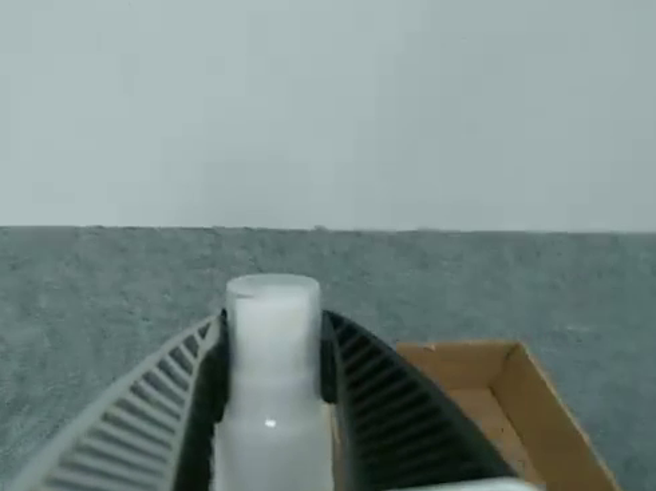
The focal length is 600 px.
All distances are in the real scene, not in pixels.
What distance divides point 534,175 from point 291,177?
240mm

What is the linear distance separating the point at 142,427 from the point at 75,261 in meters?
0.378

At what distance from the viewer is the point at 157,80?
0.430 meters

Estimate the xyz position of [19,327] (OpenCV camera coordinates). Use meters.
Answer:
(-0.196, 0.052, 0.380)

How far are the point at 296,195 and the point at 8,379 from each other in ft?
0.861

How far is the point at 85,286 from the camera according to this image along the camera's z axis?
417mm

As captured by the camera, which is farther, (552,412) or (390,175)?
(390,175)

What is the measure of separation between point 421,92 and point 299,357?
0.406 m

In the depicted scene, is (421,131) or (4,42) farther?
(421,131)

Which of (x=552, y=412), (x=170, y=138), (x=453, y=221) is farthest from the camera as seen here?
(x=453, y=221)

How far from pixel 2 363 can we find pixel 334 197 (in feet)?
0.945

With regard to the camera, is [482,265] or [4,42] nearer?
[4,42]

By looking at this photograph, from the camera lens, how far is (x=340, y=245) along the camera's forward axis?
1.679 feet

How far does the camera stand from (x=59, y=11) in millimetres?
388

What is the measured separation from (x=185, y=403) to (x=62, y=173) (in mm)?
403

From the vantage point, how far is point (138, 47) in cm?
41.4

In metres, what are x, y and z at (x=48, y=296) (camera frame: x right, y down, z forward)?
(-0.189, 0.034, 0.405)

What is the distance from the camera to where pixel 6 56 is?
395 mm

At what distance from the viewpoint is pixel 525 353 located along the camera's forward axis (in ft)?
1.263

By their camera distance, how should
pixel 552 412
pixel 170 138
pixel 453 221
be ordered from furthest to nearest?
pixel 453 221 > pixel 170 138 > pixel 552 412

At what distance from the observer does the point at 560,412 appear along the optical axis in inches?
14.04

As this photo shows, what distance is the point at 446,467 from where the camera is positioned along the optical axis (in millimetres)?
83

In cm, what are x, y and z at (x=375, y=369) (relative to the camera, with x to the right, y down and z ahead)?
(0.8, 2.2, 10.8)
